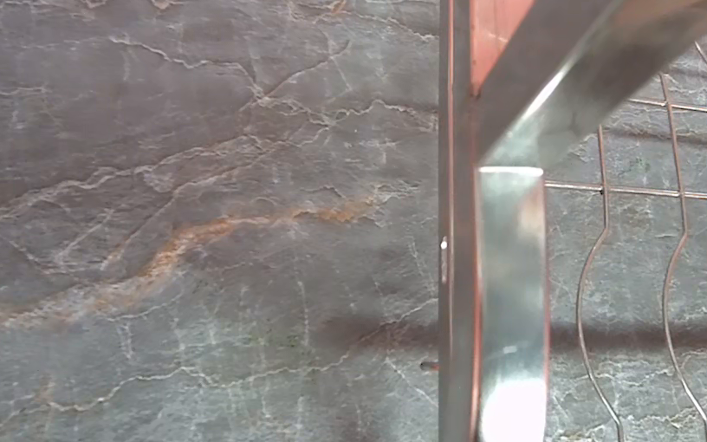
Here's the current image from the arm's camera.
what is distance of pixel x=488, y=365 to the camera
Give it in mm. It's about 81 mm away.
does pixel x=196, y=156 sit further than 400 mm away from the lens no
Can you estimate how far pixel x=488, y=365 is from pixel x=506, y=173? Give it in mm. Just about 25 mm.
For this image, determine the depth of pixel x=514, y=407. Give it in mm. It's 81 mm away.
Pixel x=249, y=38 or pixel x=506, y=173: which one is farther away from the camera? I think pixel x=249, y=38.
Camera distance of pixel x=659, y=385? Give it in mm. Depth: 239 mm.
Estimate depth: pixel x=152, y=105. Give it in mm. Around 241 mm.
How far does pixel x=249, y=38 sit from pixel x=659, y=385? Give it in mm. Looks like 223 mm.
